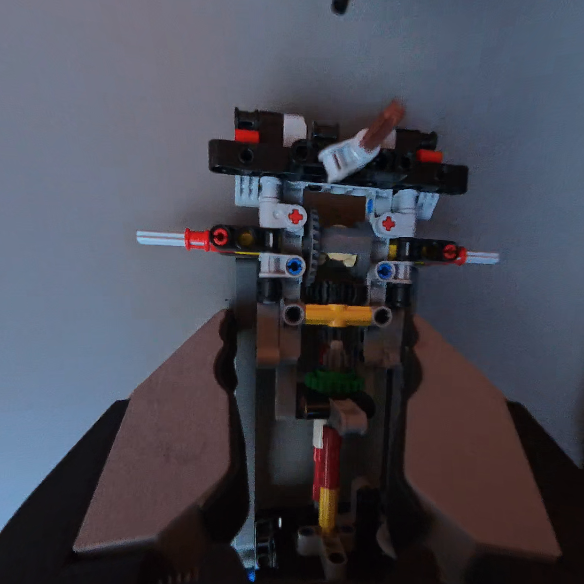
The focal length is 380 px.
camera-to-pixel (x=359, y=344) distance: 14.3 cm
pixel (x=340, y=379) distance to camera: 12.9 cm
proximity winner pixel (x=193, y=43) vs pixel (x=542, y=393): pixel (x=193, y=43)
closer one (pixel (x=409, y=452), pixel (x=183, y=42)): pixel (x=409, y=452)
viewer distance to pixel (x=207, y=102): 15.9 cm
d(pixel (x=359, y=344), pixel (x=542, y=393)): 14.0 cm
